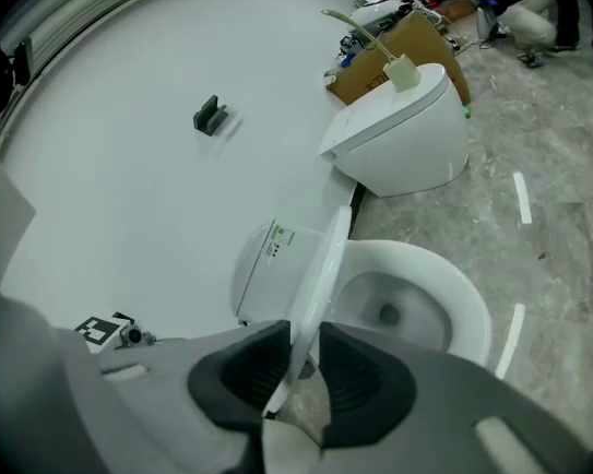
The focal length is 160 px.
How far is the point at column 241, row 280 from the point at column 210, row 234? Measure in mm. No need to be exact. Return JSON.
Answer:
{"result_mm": 352}
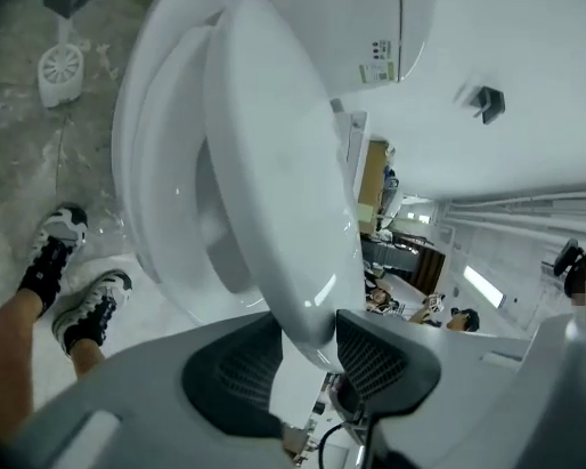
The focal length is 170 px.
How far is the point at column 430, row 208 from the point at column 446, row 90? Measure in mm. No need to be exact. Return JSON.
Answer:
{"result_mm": 5249}
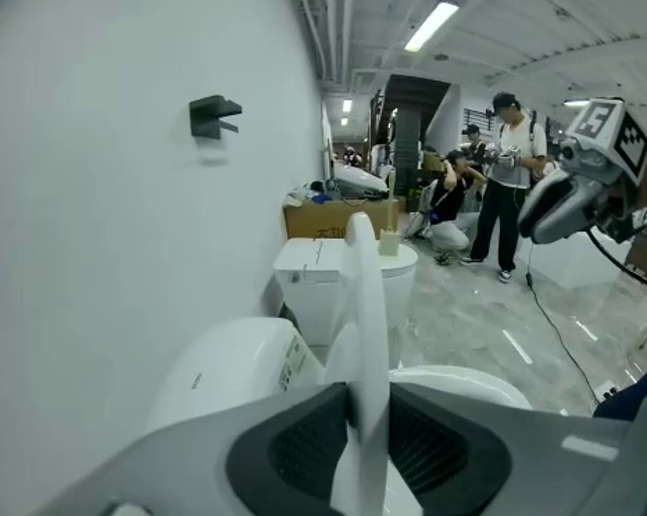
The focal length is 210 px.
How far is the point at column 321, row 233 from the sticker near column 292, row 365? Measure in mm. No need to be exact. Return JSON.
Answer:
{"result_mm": 1251}
